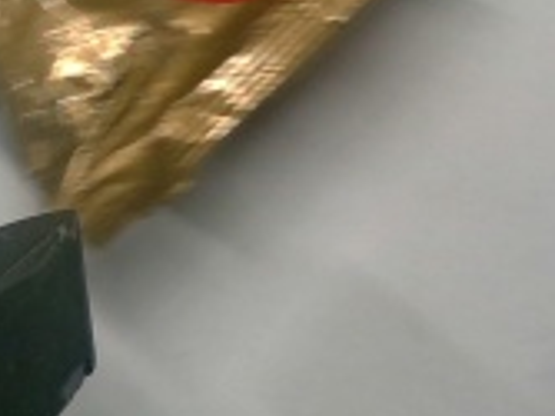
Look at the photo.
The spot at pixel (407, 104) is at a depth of 14.1 cm.
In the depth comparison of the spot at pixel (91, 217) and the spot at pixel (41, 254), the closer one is the spot at pixel (41, 254).
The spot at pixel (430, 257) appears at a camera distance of 12.6 cm.
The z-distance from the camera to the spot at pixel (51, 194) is 11.5 cm.
